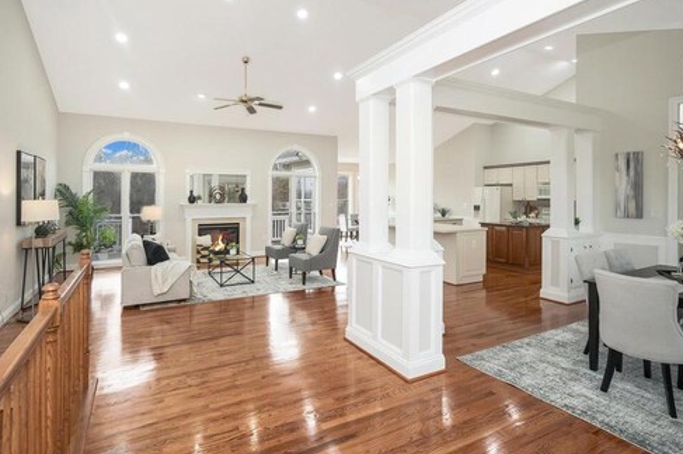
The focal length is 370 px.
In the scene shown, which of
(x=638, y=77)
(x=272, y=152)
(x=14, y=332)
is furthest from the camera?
(x=272, y=152)

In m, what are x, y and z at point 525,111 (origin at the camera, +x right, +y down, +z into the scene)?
(2.11, -1.35, 4.36)

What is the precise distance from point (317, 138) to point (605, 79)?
598 cm

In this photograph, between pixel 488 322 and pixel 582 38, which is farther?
pixel 582 38

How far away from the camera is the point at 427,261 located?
3.04 metres

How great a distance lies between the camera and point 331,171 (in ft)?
32.1

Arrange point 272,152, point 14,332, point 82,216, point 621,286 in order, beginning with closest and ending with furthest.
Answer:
point 621,286 < point 14,332 < point 82,216 < point 272,152

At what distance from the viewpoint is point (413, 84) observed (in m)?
2.98

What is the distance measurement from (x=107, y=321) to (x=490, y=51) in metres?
4.67

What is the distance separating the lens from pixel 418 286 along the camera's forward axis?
9.91 feet

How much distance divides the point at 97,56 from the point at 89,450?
5.81 meters

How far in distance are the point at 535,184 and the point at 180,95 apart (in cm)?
809

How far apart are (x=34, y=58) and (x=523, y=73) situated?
879 cm

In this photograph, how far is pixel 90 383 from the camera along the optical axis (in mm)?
2714

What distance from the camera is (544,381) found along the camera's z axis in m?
3.03

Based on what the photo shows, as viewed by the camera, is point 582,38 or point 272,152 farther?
point 272,152

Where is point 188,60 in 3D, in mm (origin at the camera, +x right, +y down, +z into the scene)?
(-2544, -2761, 5848)

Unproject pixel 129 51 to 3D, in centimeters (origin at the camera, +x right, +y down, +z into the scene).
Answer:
(-334, -277, 548)

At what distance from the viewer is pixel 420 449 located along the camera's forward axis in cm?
220

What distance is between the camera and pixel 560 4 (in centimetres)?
191

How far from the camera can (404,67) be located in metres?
3.00

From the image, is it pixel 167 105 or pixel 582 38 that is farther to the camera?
pixel 167 105

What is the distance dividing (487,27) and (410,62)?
75cm
